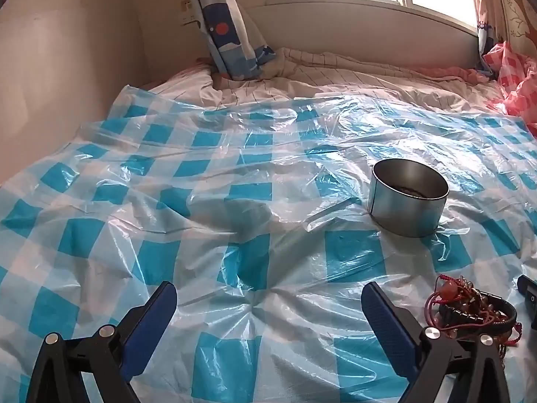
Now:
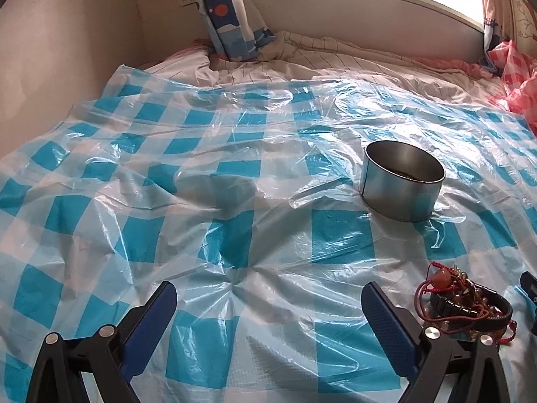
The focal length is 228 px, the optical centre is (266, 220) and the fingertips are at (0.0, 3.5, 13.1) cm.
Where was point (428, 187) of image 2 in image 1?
[433, 203]
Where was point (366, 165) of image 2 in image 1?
[373, 185]
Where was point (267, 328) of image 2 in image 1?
[289, 346]
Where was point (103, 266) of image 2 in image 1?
[121, 290]
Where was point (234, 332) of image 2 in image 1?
[257, 351]
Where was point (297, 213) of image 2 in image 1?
[311, 236]
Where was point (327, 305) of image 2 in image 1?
[344, 322]
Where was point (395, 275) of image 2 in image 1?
[405, 289]
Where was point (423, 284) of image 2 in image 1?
[432, 296]
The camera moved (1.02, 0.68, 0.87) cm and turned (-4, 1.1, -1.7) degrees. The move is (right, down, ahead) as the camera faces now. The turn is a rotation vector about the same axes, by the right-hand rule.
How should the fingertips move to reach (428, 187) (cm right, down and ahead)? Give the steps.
Match in image 1: (433, 203)
Lens distortion: too large to triangulate
Estimated depth ≈ 17.5 cm
Right of the camera ≈ 15.3 cm
Down from the camera ≈ -3.1 cm
From the fingertips = (right, down, depth) - fingertips = (15.3, -3.1, 17.5) - (0.0, 3.5, 13.1) = (15.3, -6.6, 4.4) cm
Between the fingers? no
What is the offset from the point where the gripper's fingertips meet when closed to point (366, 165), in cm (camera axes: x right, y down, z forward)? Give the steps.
Match in image 1: (373, 185)
Lens distortion: small
Corrected for the turn = (373, 185) rotated by (4, -1.1, 1.7) degrees = (370, 172)
Parallax in y = 172 - 165 = 7 px, too small to triangulate
Estimated depth ≈ 21.9 cm
Right of the camera ≈ 10.5 cm
Down from the camera ≈ -5.8 cm
From the fingertips = (right, down, depth) - fingertips = (10.5, -5.8, 21.9) - (0.0, 3.5, 13.1) = (10.5, -9.3, 8.8) cm
Between the fingers? no
